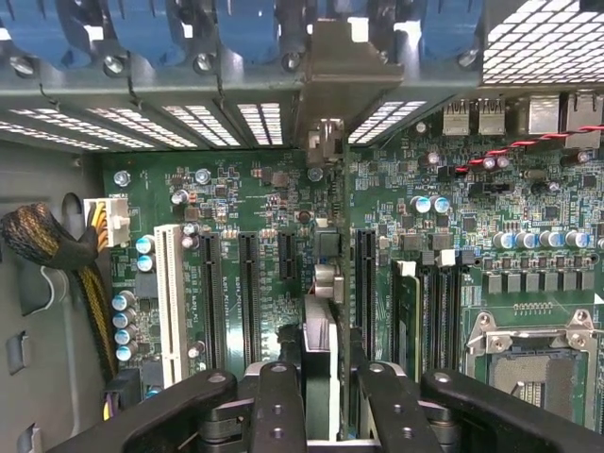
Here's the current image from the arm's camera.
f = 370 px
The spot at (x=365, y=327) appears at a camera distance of 200 millimeters.
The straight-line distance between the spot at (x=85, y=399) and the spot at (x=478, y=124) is 238 millimeters.
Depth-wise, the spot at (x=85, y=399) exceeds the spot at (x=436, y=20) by 109 millimeters.
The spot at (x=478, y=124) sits 182 millimeters from the camera.
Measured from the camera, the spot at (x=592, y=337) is 207 millimeters away.
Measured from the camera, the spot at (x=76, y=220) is 180 millimeters away.
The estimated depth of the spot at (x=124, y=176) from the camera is 192 millimeters.
